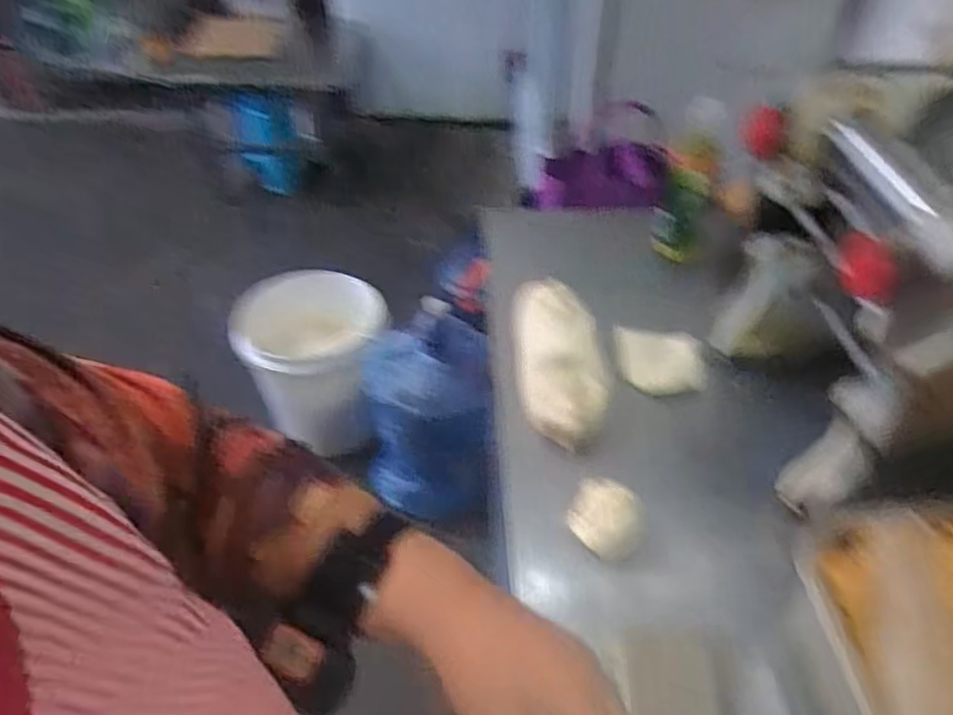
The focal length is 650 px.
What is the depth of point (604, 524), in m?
0.590
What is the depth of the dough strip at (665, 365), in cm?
79.6
